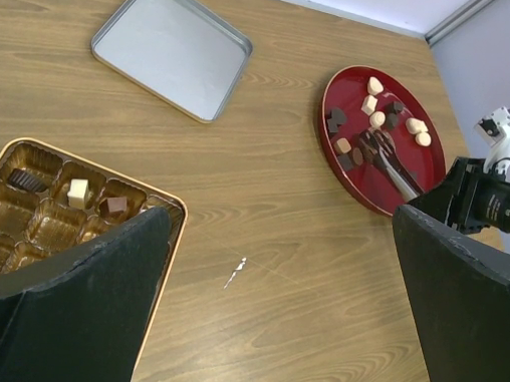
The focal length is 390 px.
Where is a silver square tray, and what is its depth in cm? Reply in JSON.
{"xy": [163, 40], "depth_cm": 55.5}
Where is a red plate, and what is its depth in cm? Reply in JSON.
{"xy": [372, 189], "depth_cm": 66.5}
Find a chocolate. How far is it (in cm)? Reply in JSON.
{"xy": [20, 179], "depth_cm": 37.4}
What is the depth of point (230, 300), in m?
0.471
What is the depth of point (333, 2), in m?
0.825
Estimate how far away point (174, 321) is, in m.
0.429
